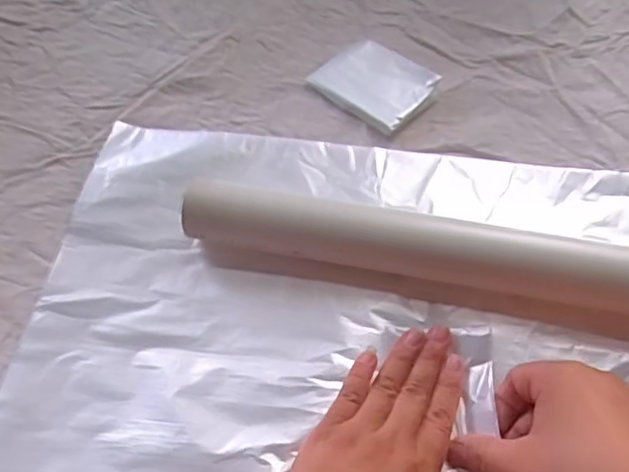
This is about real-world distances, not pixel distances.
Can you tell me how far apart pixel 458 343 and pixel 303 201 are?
0.425ft

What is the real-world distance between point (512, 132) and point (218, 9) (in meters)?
0.277

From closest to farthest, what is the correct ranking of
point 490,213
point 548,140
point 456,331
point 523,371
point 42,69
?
point 523,371 < point 456,331 < point 490,213 < point 548,140 < point 42,69

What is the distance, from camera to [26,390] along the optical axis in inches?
13.92

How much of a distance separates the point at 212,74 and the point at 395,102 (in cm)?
14.9

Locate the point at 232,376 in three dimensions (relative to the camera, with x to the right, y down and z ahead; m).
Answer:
(-0.047, 0.081, 0.349)

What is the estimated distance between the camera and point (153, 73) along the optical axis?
49.4 cm

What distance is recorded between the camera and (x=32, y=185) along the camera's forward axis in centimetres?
44.1

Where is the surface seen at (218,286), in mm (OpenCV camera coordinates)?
(-60, 32, 384)

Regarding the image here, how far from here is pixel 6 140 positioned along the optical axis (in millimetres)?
461

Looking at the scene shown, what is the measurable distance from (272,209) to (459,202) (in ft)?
0.410

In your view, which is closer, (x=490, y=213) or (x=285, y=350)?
(x=285, y=350)

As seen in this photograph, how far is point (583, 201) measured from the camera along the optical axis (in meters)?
0.394

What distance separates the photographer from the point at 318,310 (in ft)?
1.213

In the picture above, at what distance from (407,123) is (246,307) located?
188mm

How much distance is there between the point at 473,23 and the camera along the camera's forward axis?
508mm

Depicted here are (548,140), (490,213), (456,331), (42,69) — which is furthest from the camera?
(42,69)

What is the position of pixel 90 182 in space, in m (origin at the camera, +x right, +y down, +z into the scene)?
(-0.153, -0.036, 0.425)

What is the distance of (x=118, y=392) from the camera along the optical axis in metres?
0.352

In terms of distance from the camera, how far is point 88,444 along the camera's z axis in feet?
1.106

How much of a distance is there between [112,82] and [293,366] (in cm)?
28.5

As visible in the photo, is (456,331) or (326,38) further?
(326,38)

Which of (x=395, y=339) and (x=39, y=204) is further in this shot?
(x=39, y=204)
